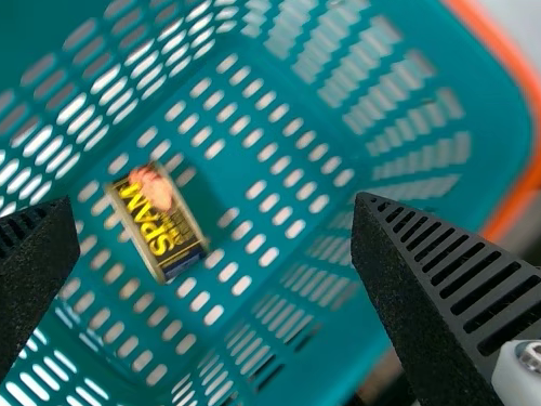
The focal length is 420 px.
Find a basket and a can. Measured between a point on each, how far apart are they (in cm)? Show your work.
Basket: pixel (290, 78), depth ~ 41.7 cm
Can: pixel (170, 240), depth ~ 34.1 cm
Difference in the image plane ~ 18.6 cm
Depth difference = 41.7 - 34.1 = 7.6 cm
Total distance = sqrt(difference in the image plane**2 + depth difference**2) = sqrt(18.6**2 + 7.6**2) = 20.1 cm
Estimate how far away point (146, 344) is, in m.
0.382
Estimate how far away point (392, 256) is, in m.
0.097
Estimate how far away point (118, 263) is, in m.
0.387
